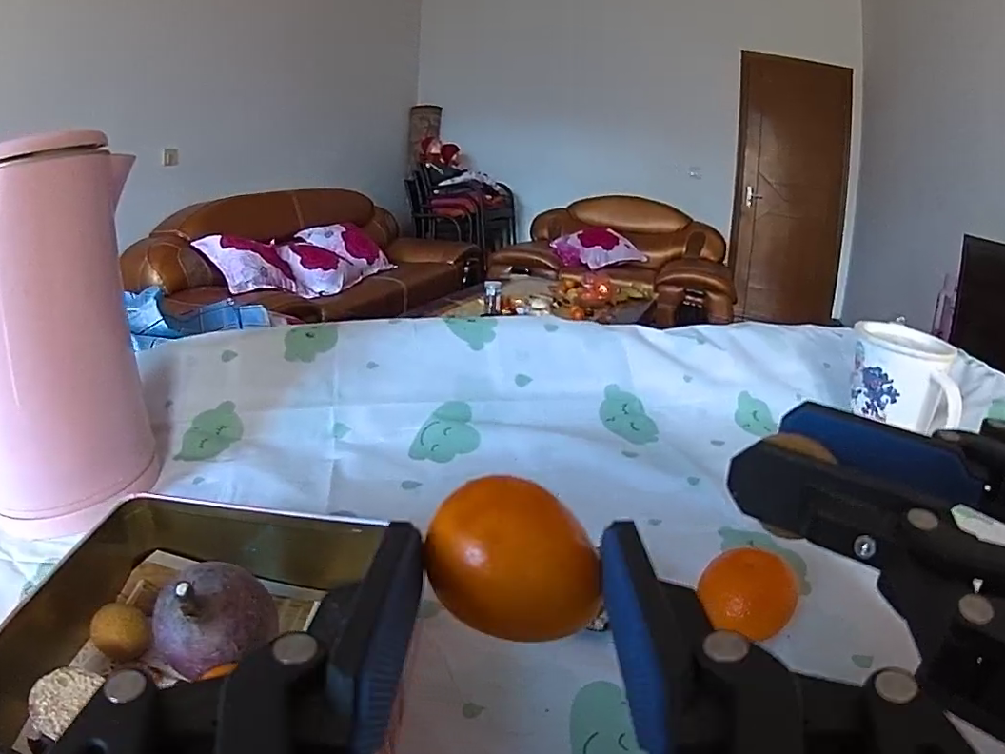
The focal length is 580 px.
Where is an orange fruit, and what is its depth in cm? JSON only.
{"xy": [514, 565], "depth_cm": 11.0}
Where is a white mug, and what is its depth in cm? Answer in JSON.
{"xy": [899, 381], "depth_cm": 39.4}
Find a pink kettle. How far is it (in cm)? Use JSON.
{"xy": [49, 424], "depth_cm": 25.6}
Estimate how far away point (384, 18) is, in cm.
376.4
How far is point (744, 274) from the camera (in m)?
4.114
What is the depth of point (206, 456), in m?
0.366
